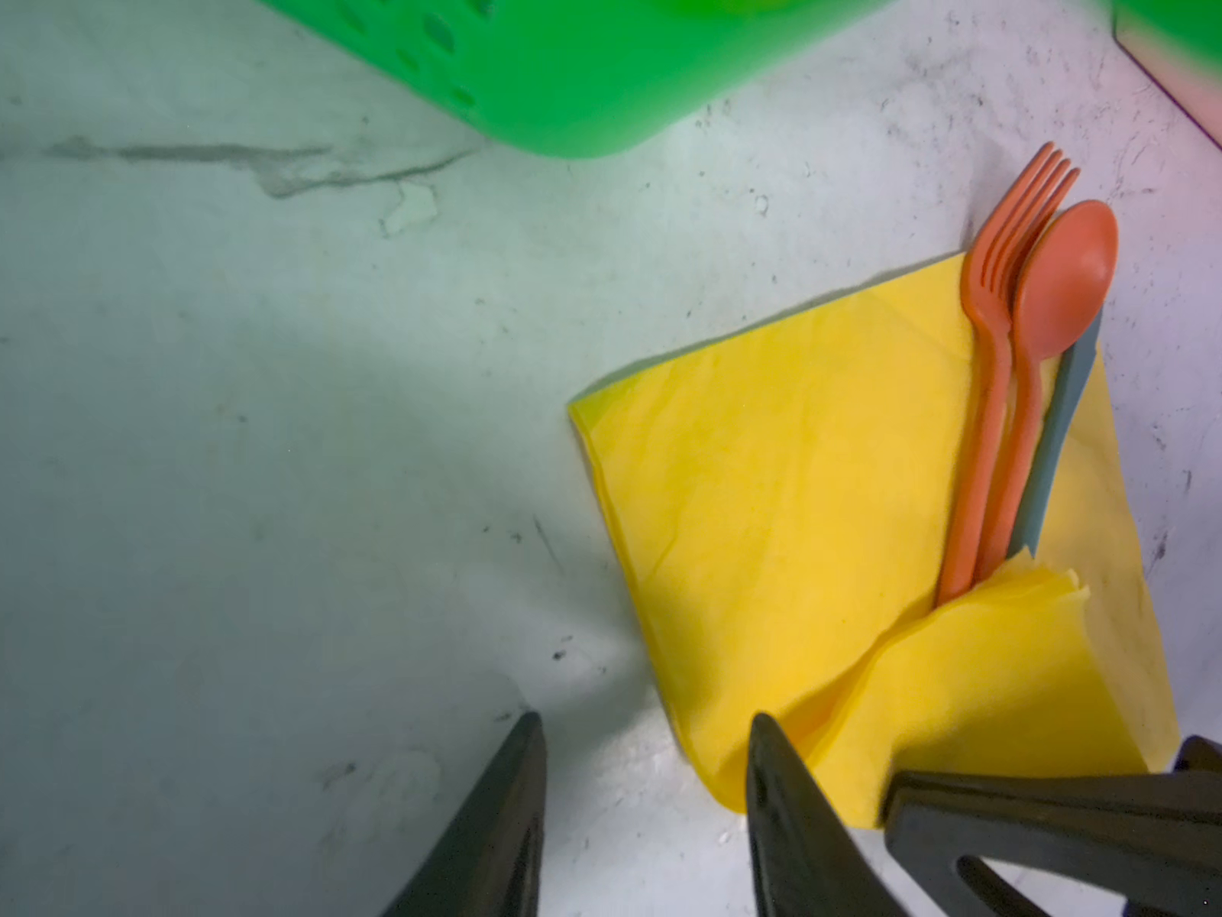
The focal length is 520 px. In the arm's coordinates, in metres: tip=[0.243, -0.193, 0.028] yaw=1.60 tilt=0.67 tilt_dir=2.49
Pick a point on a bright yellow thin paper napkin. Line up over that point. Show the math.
Bright yellow thin paper napkin: at (789, 491)
Going straight down, the gripper lands at: (619, 721)
Offset right in the picture ≈ 0.041 m
Offset up in the picture ≈ 0.043 m
Picture right, in the arm's axes = (cos(yaw), sin(yaw)) = (cos(1.60), sin(1.60)) = (-0.029, 1.000)
Picture up, in the arm's axes = (-sin(yaw), cos(yaw)) = (-1.000, -0.029)
Move = offset right × picture right + offset up × picture up = 0.041 × (-0.029, 1.000) + 0.043 × (-1.000, -0.029) = (-0.044, 0.040) m
Target = tip + move = (0.243, -0.193) + (-0.044, 0.040) = (0.199, -0.153) m
Distance to move = √((-0.044)² + 0.040²) = 0.059 m
Lined up to begin with (within 0.02 m)? 0.059 ≥ 0.02, so no
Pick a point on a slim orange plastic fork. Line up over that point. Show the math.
Slim orange plastic fork: at (991, 333)
Going straight down, the gripper lands at: (619, 721)
Offset right in the picture ≈ 0.113 m
Offset up in the picture ≈ 0.084 m
Picture right, in the arm's axes = (cos(yaw), sin(yaw)) = (cos(1.60), sin(1.60)) = (-0.029, 1.000)
Picture up, in the arm's axes = (-sin(yaw), cos(yaw)) = (-1.000, -0.029)
Move = offset right × picture right + offset up × picture up = 0.113 × (-0.029, 1.000) + 0.084 × (-1.000, -0.029) = (-0.087, 0.111) m
Target = tip + move = (0.243, -0.193) + (-0.087, 0.111) = (0.156, -0.082) m
Distance to move = √((-0.087)² + 0.111²) = 0.141 m
Lined up to begin with (within 0.02 m)? 0.141 ≥ 0.02, so no
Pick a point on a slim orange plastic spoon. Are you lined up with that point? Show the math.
Slim orange plastic spoon: at (1066, 270)
Going straight down, the gripper lands at: (619, 721)
Offset right in the picture ≈ 0.137 m
Offset up in the picture ≈ 0.102 m
Picture right, in the arm's axes = (cos(yaw), sin(yaw)) = (cos(1.60), sin(1.60)) = (-0.029, 1.000)
Picture up, in the arm's axes = (-sin(yaw), cos(yaw)) = (-1.000, -0.029)
Move = offset right × picture right + offset up × picture up = 0.137 × (-0.029, 1.000) + 0.102 × (-1.000, -0.029) = (-0.106, 0.134) m
Target = tip + move = (0.243, -0.193) + (-0.106, 0.134) = (0.137, -0.059) m
Distance to move = √((-0.106)² + 0.134²) = 0.171 m
Lined up (within 0.02 m)? 0.171 ≥ 0.02, so no
